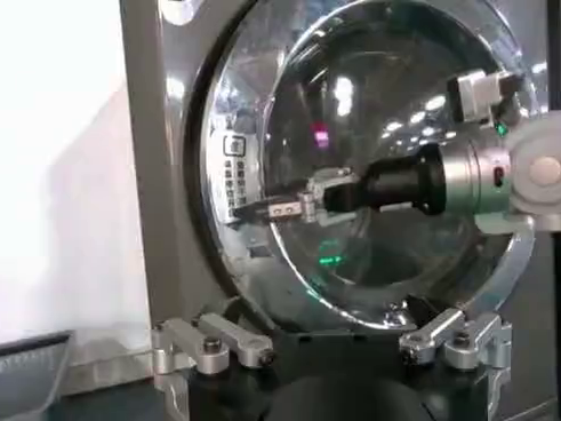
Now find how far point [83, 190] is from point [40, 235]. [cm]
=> ~16.5cm.
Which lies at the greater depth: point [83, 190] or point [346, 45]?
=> Point [83, 190].
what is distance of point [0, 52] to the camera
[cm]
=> ~107.4cm.
